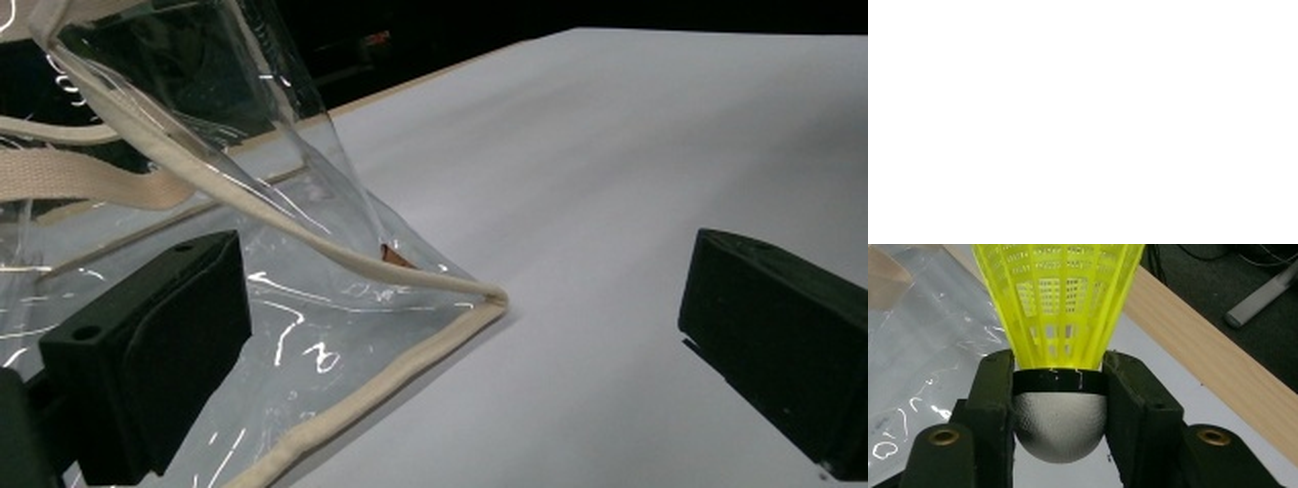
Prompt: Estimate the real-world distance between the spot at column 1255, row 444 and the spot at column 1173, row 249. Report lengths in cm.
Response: Approximately 128.5 cm

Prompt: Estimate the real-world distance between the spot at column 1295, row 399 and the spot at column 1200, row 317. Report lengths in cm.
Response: Approximately 12.9 cm

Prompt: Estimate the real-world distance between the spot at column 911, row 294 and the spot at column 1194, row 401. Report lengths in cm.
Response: Approximately 28.8 cm

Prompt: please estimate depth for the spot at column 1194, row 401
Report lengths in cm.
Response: Approximately 34.9 cm

